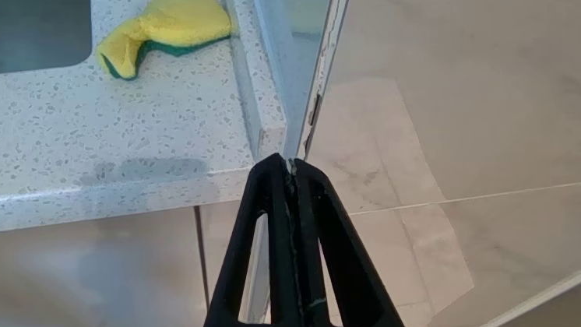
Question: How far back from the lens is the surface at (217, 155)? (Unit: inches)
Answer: It's 12.9 in away.

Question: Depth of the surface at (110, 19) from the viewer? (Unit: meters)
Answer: 0.377 m.

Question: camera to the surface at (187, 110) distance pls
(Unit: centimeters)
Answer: Roughly 34.1 cm from the viewpoint.

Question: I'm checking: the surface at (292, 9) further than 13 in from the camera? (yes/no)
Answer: No.

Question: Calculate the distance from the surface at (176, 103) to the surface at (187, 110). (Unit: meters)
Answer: My estimate is 0.009 m.

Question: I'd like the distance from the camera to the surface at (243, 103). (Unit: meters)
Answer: About 0.342 m.

